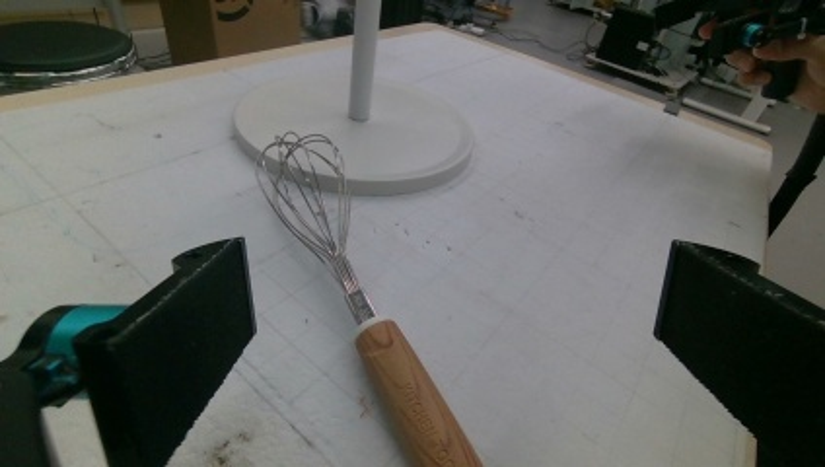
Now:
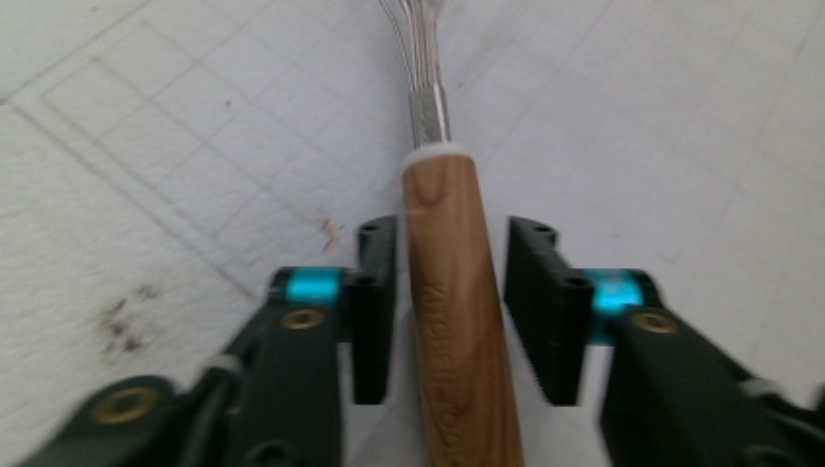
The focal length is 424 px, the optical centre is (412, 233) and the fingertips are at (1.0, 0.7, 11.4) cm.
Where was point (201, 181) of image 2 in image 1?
[285, 367]
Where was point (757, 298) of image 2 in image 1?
out of view
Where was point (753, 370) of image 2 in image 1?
out of view
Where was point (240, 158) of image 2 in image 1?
[311, 353]
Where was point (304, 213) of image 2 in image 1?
[349, 392]
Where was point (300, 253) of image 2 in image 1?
[345, 418]
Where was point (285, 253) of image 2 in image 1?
[335, 418]
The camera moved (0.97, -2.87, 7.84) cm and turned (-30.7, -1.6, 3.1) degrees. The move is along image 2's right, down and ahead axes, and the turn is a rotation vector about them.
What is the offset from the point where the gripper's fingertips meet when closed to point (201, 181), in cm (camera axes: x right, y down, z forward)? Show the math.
Match in image 1: (285, 367)
Lens distortion: small
Corrected for the turn = (285, 367) rotated by (30.7, 1.6, -3.1) degrees = (302, 140)
Shift in x = 302 - 201 = 101 px
Pixels from centre = 302 - 412 = -110 px
Depth = (focal length * move right - pixels from centre * move ahead) / shift = (424 * 0.97 - (-110) * 7.84) / 101 = (411.28 - (-862.4)) / 101 = 1273.68 / 101 = 12.6 cm
Right of the camera = (x - centre x) * depth / focal length = (201 - 412) * 12.6 / 424 = -6.3 cm
Down from the camera = (y - centre y) * depth / focal length = (181 - 233) * 12.6 / 424 = -1.5 cm
From the fingertips = (right, down, depth) - fingertips = (-6.3, -1.5, 12.6) - (1.0, 0.7, 11.4) = (-7.3, -2.2, 1.2) cm
Would closing now pinch that exact spot? no
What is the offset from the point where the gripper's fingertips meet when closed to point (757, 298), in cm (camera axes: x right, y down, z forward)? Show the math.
Match in image 1: out of view, so can't triangulate
Depth: about 12.9 cm
Right of the camera = (x - centre x) * depth / focal length = (757 - 412) * 12.9 / 424 = 10.5 cm
Down from the camera = (y - centre y) * depth / focal length = (298 - 233) * 12.9 / 424 = 2.0 cm
From the fingertips = (right, down, depth) - fingertips = (10.5, 2.0, 12.9) - (1.0, 0.7, 11.4) = (9.5, 1.3, 1.5) cm
Would closing now pinch that exact spot? no
